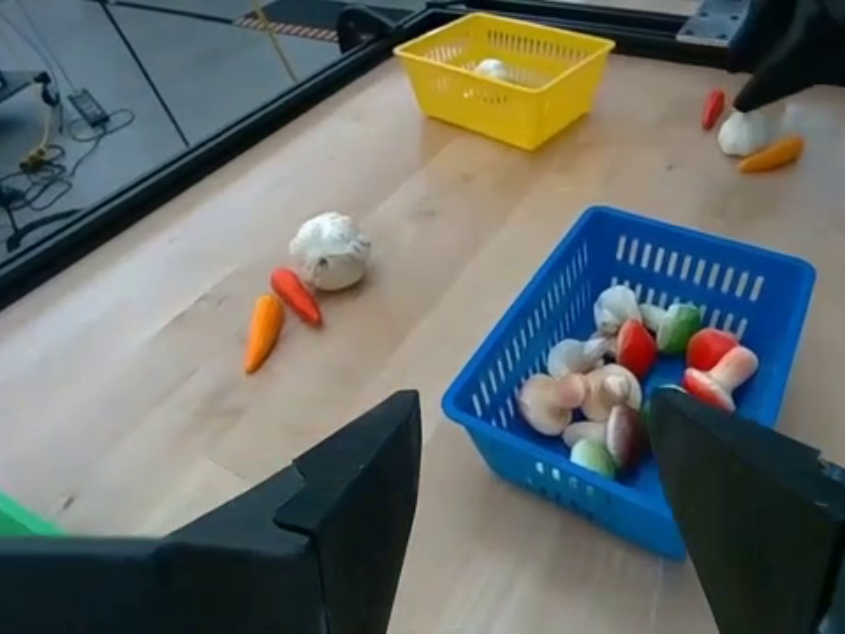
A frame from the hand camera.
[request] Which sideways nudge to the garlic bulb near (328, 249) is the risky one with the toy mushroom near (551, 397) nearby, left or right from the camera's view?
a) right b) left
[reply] a) right
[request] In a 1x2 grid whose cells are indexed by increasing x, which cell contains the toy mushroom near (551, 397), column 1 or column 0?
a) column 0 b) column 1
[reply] b) column 1
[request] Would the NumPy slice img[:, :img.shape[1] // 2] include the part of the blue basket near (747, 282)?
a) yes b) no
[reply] b) no
